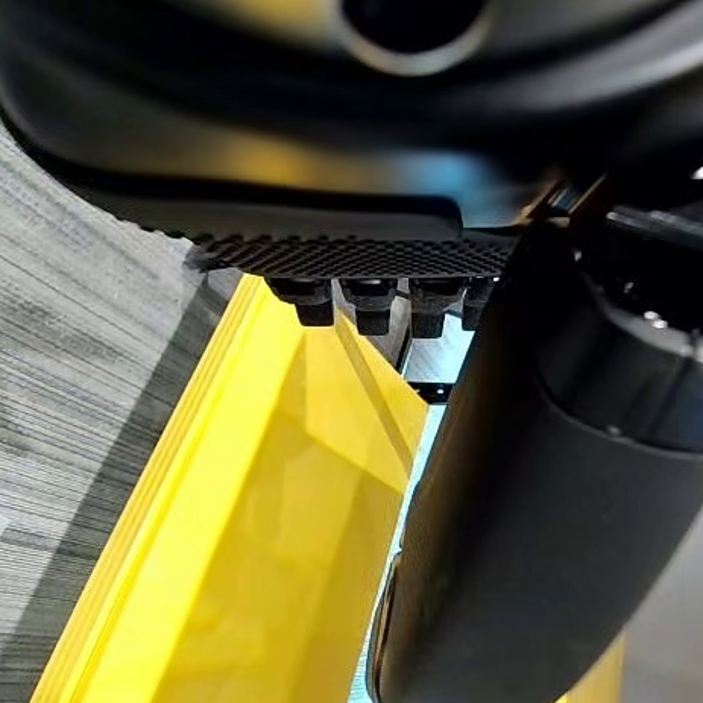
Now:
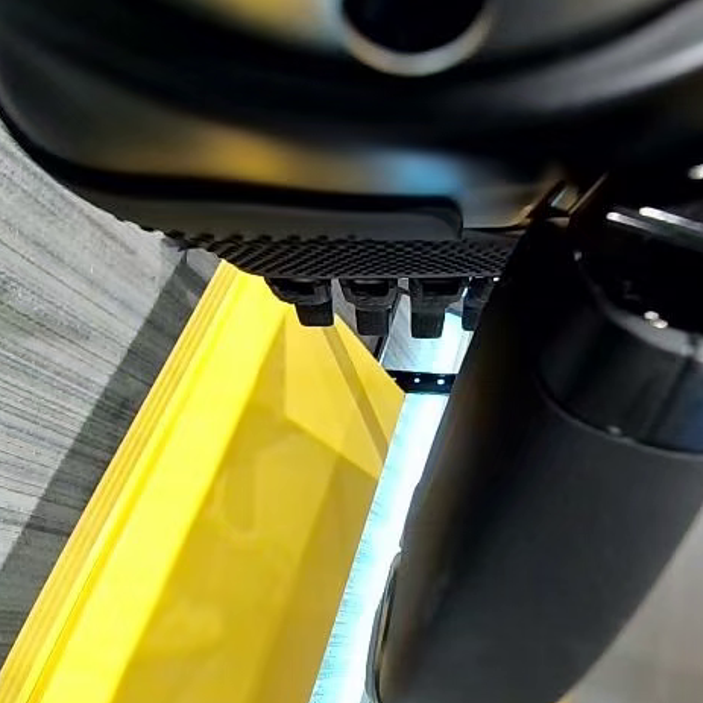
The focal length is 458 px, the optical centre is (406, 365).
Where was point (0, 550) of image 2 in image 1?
[32, 576]
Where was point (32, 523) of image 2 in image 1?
[63, 547]
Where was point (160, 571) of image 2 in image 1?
[188, 594]
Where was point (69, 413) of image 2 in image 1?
[96, 438]
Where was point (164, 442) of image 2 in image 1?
[189, 464]
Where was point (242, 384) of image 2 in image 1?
[264, 403]
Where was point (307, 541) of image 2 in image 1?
[334, 559]
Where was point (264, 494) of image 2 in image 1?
[290, 512]
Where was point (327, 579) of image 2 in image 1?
[356, 597]
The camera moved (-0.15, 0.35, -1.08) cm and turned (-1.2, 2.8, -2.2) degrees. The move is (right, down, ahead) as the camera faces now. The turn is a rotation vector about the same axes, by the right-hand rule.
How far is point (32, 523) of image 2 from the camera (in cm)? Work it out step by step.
In image 1: (63, 547)
Lens distortion: small
Corrected for the turn = (63, 547) rotated by (1.2, -2.8, 2.2) degrees = (23, 529)
Disparity in x = 23 − 32 = -9 px, too small to triangulate
Estimated depth ≈ 55.0 cm
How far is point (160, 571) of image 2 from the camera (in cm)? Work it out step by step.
In image 1: (188, 594)
Lens distortion: small
Corrected for the turn = (188, 594) rotated by (1.2, -2.8, 2.2) degrees = (154, 579)
Disparity in y = 579 − 571 = 8 px, too small to triangulate
Estimated depth ≈ 53.8 cm
